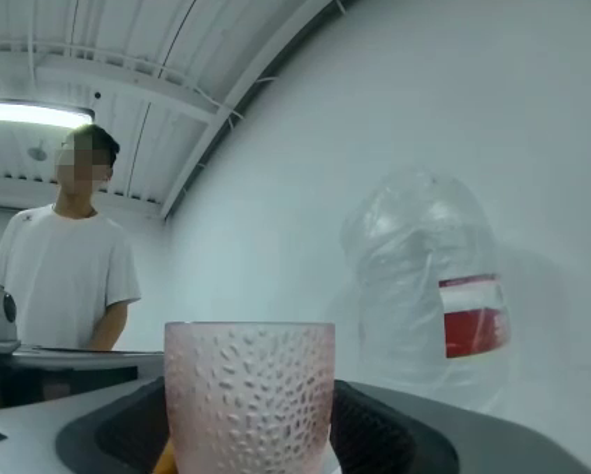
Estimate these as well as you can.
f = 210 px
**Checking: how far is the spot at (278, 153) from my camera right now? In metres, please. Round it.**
1.14

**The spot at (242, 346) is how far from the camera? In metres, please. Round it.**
0.06

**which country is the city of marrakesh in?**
marrakesh is in morocco.

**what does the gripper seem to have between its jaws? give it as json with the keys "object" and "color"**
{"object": "cup", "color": "pale pink"}

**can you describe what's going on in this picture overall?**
a pale pink, textured cup sits up close between two dark gripper pads, with a big clear plastic bottle with a red and white label behind it on the right. on the left, a person in a white t-shirt with a blurred face stands under a bright ceiling light. the room has plain pale walls and a ridged ceiling.

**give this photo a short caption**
robot's-eye view of a pink cup

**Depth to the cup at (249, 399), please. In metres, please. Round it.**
0.05

